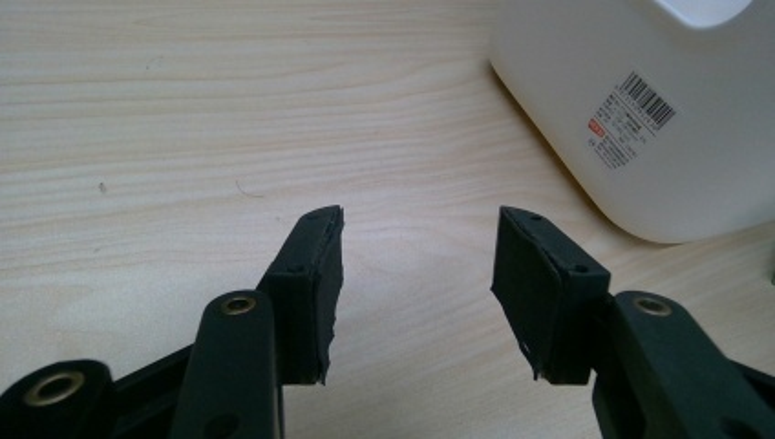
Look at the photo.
sensor-to-sticker at <633, 114> distance (m):
0.157
grip width for the sticker at <633, 114> (m):
0.033
the barcode label at <636, 88> distance from lens (m):
0.153
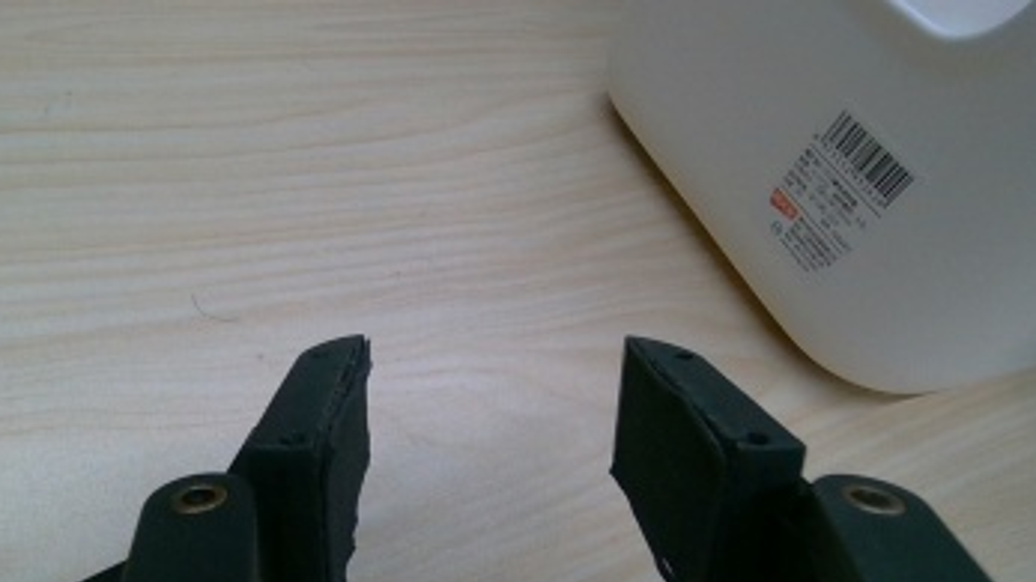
sensor-to-sticker at <849, 180> distance (m):
0.154
the barcode label at <849, 138> distance from lens (m):
0.152
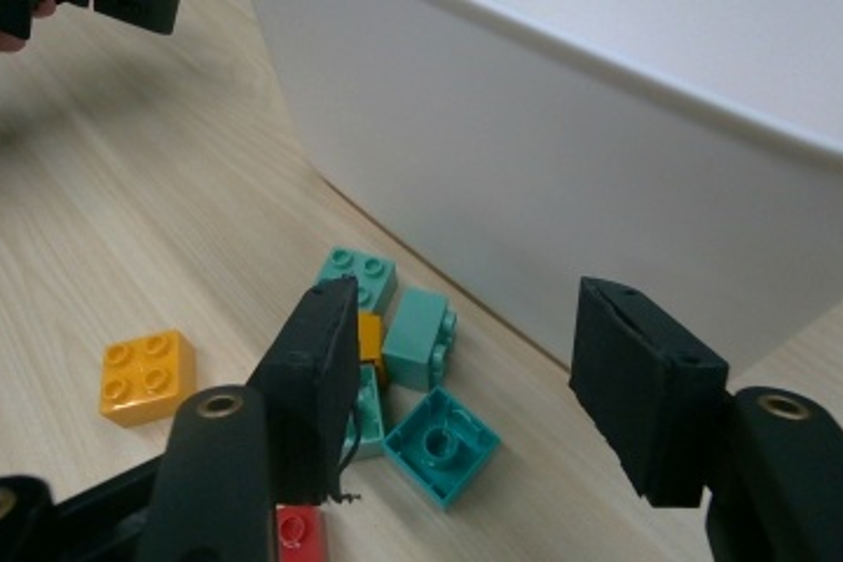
sensor-to-teal brick at <417, 343> distance (m):
0.199
the orange brick at <148, 364> distance from lens (m):
0.211
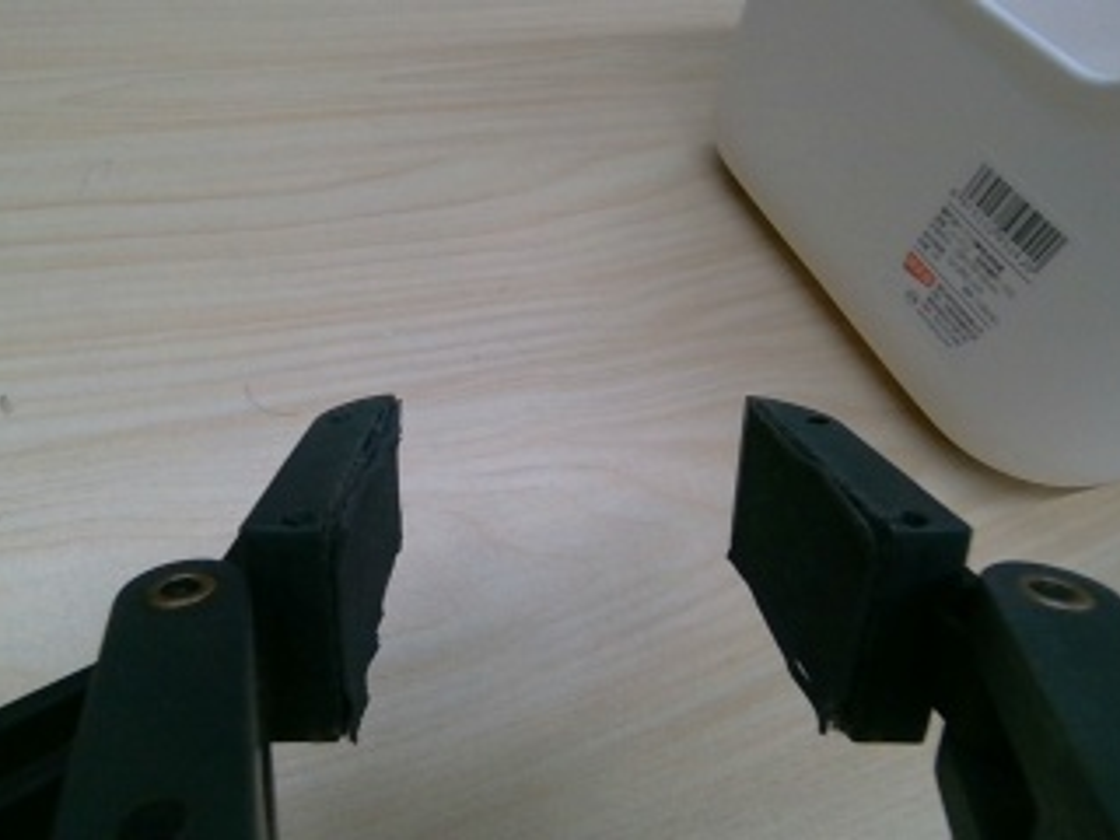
sensor-to-sticker at <988, 243> distance (m):
0.158
the barcode label at <988, 194> distance from lens (m):
0.156
